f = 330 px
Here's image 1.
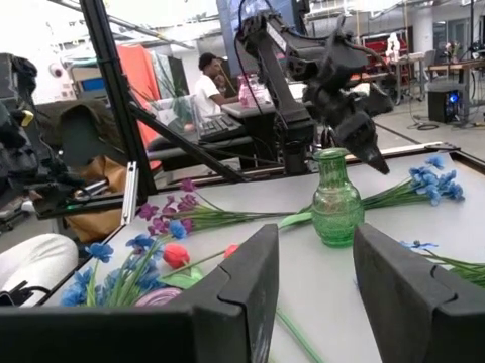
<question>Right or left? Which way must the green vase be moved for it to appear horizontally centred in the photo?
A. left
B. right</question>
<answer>A</answer>
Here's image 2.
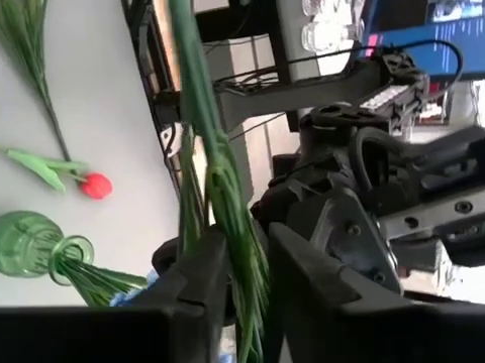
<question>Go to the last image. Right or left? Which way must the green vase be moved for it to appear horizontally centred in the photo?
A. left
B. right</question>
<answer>B</answer>
